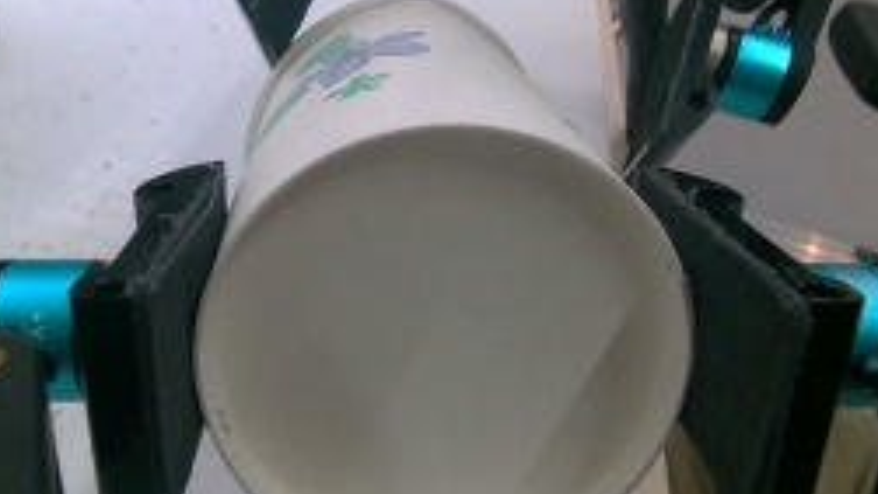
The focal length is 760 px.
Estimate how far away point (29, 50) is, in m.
0.34
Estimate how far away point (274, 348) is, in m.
0.08
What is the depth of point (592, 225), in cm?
7.8
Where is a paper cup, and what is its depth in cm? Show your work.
Pixel: (445, 331)
Endpoints: (233, 468), (592, 155)
Apparent span = √((592 - 233)² + (468 - 155)²) = 476 px
Physical span ≈ 5.1 cm
Distance = focal length · physical span / apparent span = 760 · 5.1 / 476 = 8.1 cm
